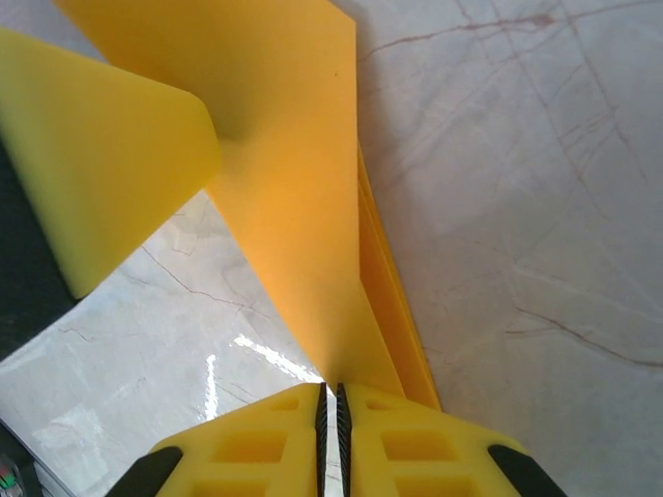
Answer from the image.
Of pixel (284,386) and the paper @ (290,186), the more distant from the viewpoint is pixel (284,386).
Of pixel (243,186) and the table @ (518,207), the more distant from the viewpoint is pixel (243,186).
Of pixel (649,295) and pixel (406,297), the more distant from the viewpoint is pixel (406,297).
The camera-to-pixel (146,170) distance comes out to 6.4 centimetres.
